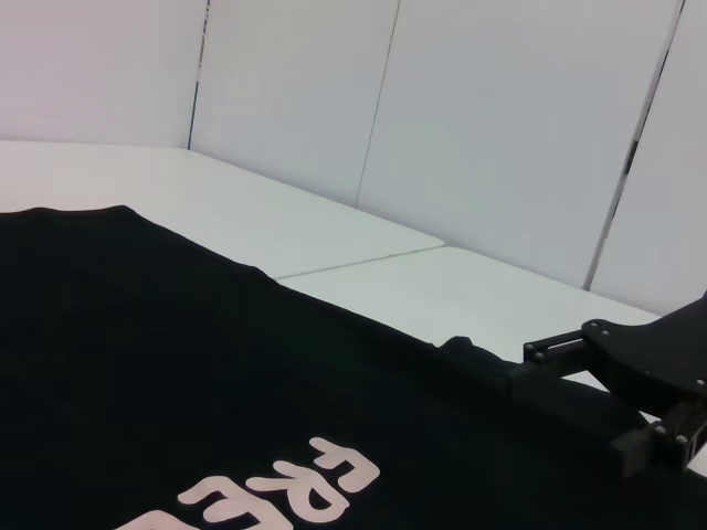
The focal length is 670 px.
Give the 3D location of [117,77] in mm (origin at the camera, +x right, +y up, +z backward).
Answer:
(-367, 309, -1093)

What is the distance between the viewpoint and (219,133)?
1.210m

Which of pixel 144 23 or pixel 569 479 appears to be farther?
pixel 144 23

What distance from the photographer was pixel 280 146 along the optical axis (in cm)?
114.6

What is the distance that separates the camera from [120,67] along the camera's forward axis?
3.581 feet

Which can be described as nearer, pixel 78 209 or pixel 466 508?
pixel 466 508

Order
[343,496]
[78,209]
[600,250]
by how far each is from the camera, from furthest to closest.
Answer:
[600,250] > [78,209] > [343,496]

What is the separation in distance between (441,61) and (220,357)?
0.662 meters

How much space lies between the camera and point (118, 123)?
1.123m

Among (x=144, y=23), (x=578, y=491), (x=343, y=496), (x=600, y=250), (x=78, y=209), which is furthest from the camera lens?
(x=144, y=23)

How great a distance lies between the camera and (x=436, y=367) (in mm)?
508

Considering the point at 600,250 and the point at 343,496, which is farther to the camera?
the point at 600,250

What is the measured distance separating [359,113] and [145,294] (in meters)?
0.604

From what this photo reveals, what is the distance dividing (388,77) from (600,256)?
1.333ft

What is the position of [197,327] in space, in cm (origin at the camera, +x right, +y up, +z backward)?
(-11.2, -4.4, -50.9)

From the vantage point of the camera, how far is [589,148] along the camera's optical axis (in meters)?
0.885

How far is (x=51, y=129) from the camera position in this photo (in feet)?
3.400

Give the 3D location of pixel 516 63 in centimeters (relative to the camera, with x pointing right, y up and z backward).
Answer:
(23.1, 28.0, -91.9)

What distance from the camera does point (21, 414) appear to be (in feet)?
1.182

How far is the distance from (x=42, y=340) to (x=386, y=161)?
0.691 meters

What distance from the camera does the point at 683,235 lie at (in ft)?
2.752

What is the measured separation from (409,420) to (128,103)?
876 millimetres
